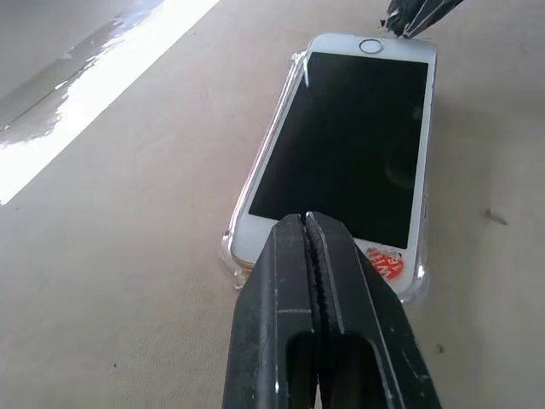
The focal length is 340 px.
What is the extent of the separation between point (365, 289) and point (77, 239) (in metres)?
0.10

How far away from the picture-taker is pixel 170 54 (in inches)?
7.29

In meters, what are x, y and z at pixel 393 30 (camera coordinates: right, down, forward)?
(0.056, -0.082, 0.154)

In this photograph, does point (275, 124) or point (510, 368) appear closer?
point (510, 368)

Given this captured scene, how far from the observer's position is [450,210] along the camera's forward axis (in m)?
0.11

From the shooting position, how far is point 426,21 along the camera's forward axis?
0.474 ft

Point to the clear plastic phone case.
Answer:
[232,252]

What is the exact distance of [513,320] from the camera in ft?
0.30

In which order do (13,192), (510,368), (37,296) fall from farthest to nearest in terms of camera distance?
(13,192) > (37,296) > (510,368)

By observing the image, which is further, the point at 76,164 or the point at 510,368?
the point at 76,164

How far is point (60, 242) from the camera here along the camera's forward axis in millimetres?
118

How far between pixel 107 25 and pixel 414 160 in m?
0.21

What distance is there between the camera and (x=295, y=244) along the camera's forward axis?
7.7cm

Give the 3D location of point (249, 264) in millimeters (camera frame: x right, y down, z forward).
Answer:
(-7, 18, 105)

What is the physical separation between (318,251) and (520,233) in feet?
0.26

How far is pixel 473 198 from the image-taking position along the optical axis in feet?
0.38

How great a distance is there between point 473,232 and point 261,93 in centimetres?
10.7

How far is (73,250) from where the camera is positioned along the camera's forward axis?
116 millimetres
